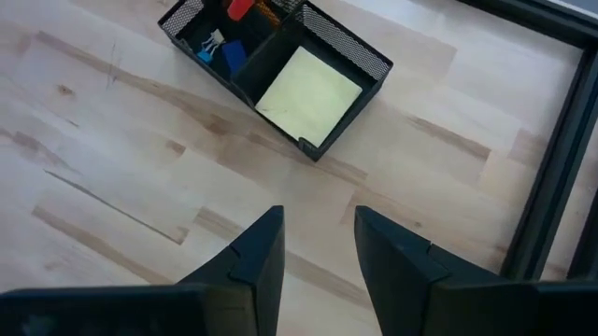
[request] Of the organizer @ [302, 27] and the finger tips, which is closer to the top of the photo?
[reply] the organizer @ [302, 27]
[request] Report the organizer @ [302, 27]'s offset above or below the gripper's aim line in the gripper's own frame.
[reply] up 0.079 m
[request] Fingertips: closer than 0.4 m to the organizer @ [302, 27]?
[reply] yes
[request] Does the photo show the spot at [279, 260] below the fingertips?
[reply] yes
